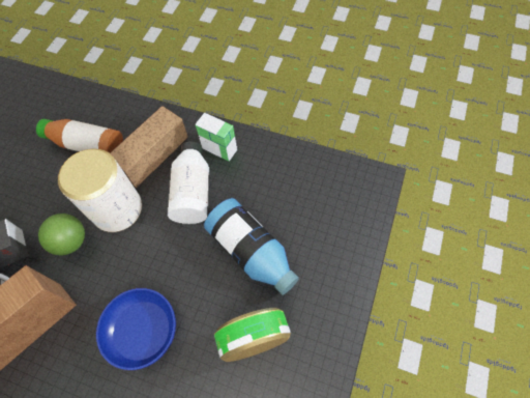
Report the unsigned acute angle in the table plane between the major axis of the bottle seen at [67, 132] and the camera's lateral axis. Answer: 16°
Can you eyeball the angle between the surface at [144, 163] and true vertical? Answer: 1°
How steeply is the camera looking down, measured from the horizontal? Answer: 63°
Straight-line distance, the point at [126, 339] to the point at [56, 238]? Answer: 15.9 centimetres
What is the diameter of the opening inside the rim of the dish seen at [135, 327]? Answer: 9.3 centimetres
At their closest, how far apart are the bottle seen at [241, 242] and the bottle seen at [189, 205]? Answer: 1.4 centimetres
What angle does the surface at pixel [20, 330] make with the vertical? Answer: 0°
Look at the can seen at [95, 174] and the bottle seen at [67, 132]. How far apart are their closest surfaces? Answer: 4.3 centimetres
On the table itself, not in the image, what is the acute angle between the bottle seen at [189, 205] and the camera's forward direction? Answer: 2°
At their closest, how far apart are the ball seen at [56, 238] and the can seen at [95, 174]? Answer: 1.2 centimetres
